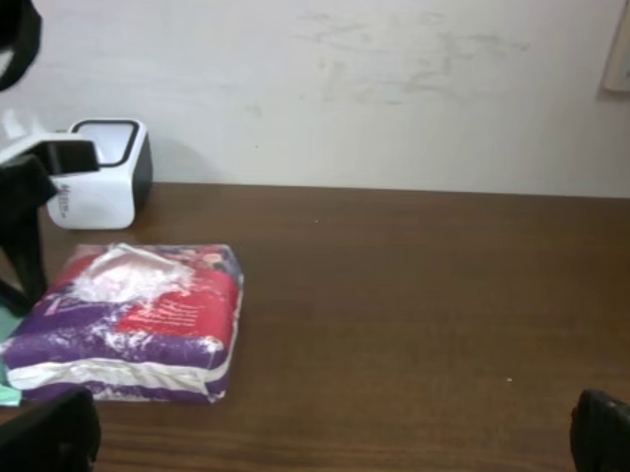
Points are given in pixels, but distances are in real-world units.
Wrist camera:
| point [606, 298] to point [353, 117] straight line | 34.6 centimeters |
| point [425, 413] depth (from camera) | 30.3 centimeters |
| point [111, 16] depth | 54.6 centimeters |
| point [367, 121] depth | 59.3 centimeters |
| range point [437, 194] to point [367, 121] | 13.3 centimeters |
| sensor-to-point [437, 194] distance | 62.1 centimeters |
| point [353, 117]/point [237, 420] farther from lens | point [353, 117] |
